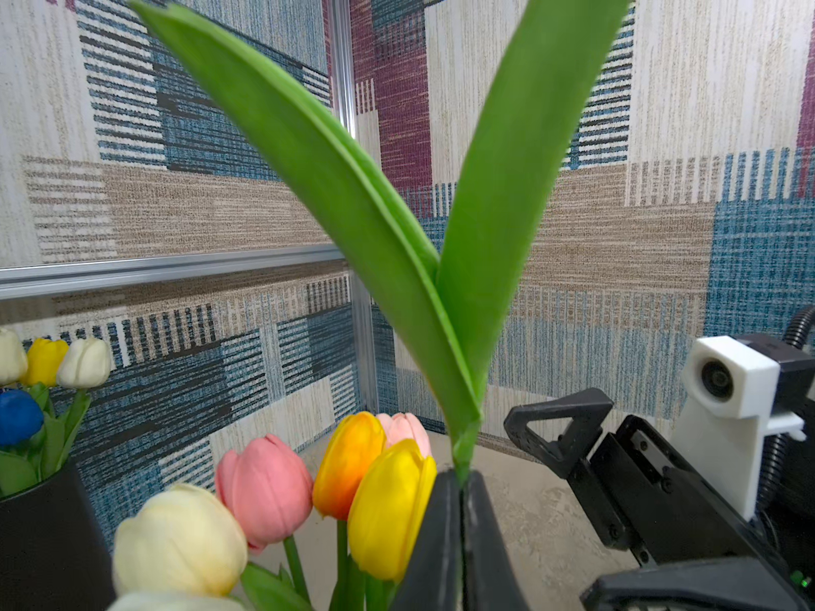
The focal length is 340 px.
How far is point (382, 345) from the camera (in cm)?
86.0
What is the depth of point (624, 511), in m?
0.218
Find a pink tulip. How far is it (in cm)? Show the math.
Pixel: (264, 482)
Endpoints: (243, 451), (293, 532)
Size in the image = √((293 - 243)² + (532 - 451)²) = 95 px
True size ≈ 3.8 cm
Distance = focal length × true size / size in the image = 340 × 3.8 / 95 = 13.6 cm
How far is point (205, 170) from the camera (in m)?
0.540
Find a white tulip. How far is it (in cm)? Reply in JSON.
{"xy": [179, 546], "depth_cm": 11.8}
